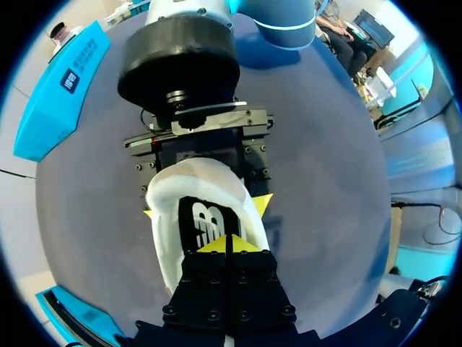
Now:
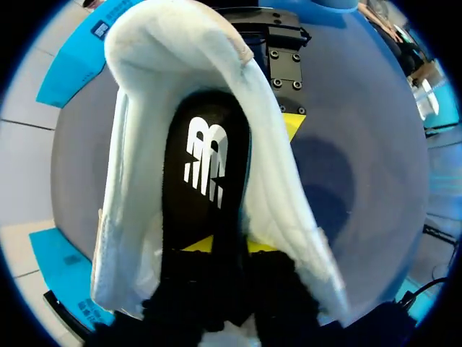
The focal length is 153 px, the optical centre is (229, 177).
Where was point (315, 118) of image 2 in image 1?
[276, 172]
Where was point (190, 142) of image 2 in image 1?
[196, 220]
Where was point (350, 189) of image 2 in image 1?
[311, 216]
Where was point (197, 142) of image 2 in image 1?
[201, 220]
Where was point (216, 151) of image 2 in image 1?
[216, 224]
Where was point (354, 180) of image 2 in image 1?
[313, 209]
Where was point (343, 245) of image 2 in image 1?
[315, 254]
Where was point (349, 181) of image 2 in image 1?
[309, 211]
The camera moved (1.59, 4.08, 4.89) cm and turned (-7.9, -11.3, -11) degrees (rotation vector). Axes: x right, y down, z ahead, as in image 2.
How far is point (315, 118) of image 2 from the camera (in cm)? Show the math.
Match in image 1: (276, 172)
Lens distortion: too large to triangulate
Depth ≈ 12.1 cm
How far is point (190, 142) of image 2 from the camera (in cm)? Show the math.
Match in image 1: (196, 220)
Lens distortion: small
Corrected for the turn = (196, 220) rotated by (7.9, 11.3, 11) degrees = (222, 193)
Shift in y = 193 - 142 = 51 px
Pixels from centre = 193 - 177 = 16 px
Depth = (focal length · move down - pixels from centre · move ahead) / shift = (153 · 4.08 - 16 · 4.89) / 51 = (624.24 - 78.24) / 51 = 546 / 51 = 10.7 cm
